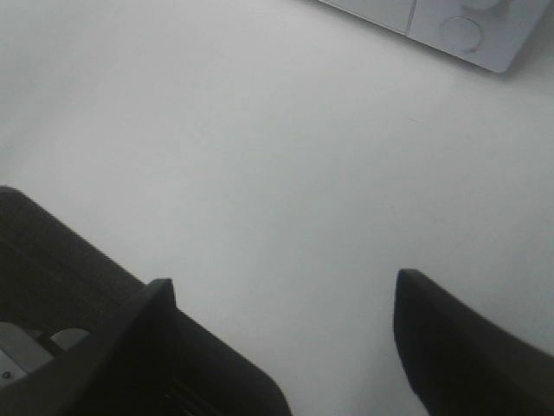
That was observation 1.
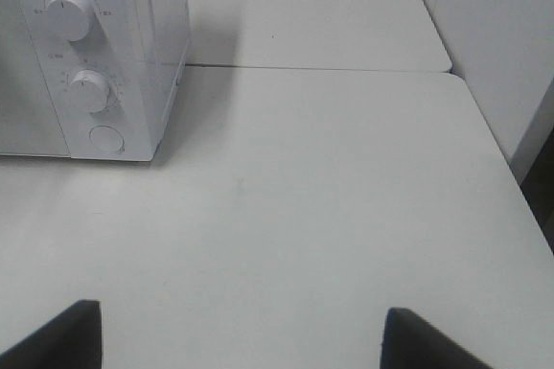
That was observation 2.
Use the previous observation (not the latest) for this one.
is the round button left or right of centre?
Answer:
right
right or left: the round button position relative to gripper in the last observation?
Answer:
left
